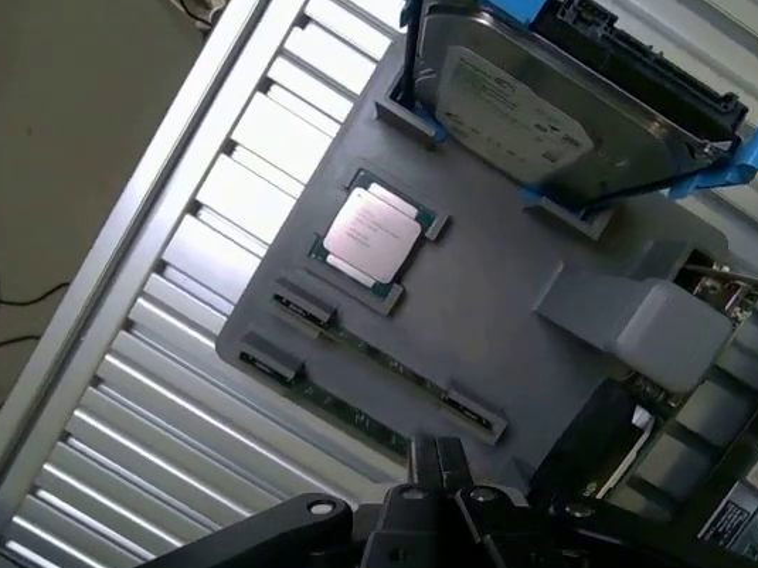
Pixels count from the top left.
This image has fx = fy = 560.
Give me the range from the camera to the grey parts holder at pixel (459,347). 314 millimeters
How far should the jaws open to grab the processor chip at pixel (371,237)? 43 millimeters
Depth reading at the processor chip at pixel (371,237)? 294 millimeters
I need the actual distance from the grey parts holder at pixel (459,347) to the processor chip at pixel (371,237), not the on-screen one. 80 millimeters
